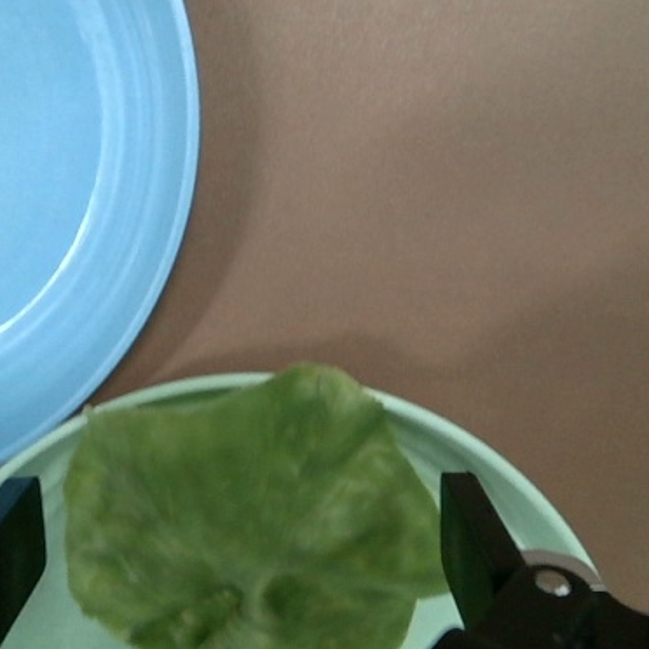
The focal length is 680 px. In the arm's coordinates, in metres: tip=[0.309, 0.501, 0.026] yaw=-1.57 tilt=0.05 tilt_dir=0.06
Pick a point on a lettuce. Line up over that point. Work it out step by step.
Lettuce: pixel (259, 519)
Where the gripper would land: (243, 484)
Gap right in the image ≈ 0.004 m
Gap up in the image ≈ -0.006 m
Image right, in the arm's axes = (cos(yaw), sin(yaw)) = (cos(-1.57), sin(-1.57)) = (0.001, -1.000)
Image up, in the arm's axes = (-sin(yaw), cos(yaw)) = (1.000, 0.001)
Move = gap right × image right + gap up × image up = 0.004 × (0.001, -1.000) + (-0.006) × (1.000, 0.001) = (-0.006, -0.004) m
Target = tip + move = (0.309, 0.501) + (-0.006, -0.004) = (0.303, 0.497) m
Length of the move = √((-0.006)² + (-0.004)²) = 0.007 m
Lined up already (within 0.02 m)? 0.007 < 0.02, so yes
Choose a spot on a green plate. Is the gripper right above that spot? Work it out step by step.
Green plate: pixel (437, 445)
Where the gripper would land: (243, 484)
Gap right in the image ≈ 0.050 m
Gap up in the image ≈ 0.003 m
Image right, in the arm's axes = (cos(yaw), sin(yaw)) = (cos(-1.57), sin(-1.57)) = (0.001, -1.000)
Image up, in the arm's axes = (-sin(yaw), cos(yaw)) = (1.000, 0.001)
Move = gap right × image right + gap up × image up = 0.050 × (0.001, -1.000) + 0.003 × (1.000, 0.001) = (0.003, -0.050) m
Target = tip + move = (0.309, 0.501) + (0.003, -0.050) = (0.312, 0.451) m
Length of the move = √(0.003² + (-0.050)²) = 0.050 m
Lined up (within 0.02 m)? 0.050 ≥ 0.02, so no
